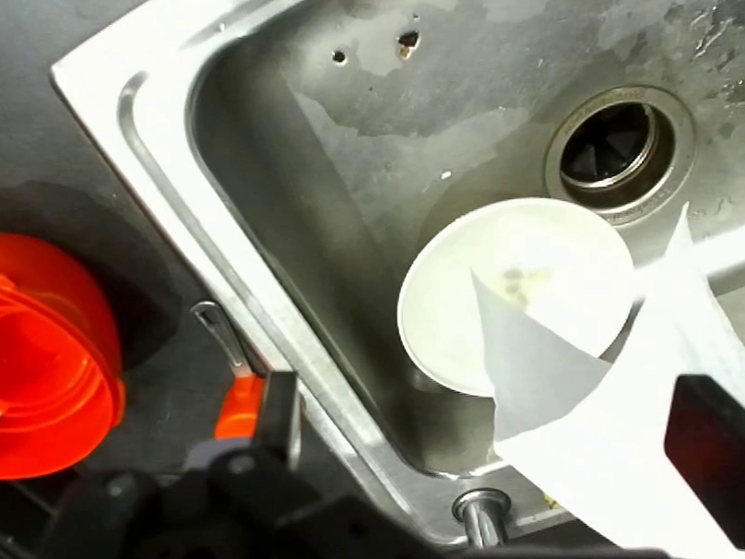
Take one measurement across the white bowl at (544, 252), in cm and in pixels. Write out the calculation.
Real size ≈ 17.4 cm
Edge pixels: (400, 334), (627, 248)
Size in the image = √((627 - 400)² + (334 - 248)²) = 243 px
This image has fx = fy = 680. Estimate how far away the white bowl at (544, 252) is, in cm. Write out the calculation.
Depth = focal length · real size / size in the image = 680 · 17.4 / 243 = 48.7 cm
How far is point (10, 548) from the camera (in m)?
0.45
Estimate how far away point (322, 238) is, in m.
0.52
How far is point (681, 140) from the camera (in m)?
0.51
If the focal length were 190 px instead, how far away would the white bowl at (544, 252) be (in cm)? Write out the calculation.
Depth = focal length · real size / size in the image = 190 · 17.4 / 243 = 13.6 cm
